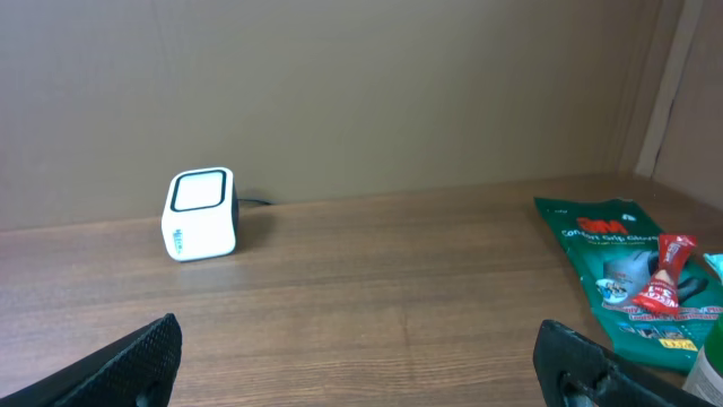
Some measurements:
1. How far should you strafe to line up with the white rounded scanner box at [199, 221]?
Probably 8.2 inches left.
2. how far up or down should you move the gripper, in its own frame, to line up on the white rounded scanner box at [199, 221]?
Shift 5.8 inches down.
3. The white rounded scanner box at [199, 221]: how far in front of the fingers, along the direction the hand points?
That'd be 13.8 inches.
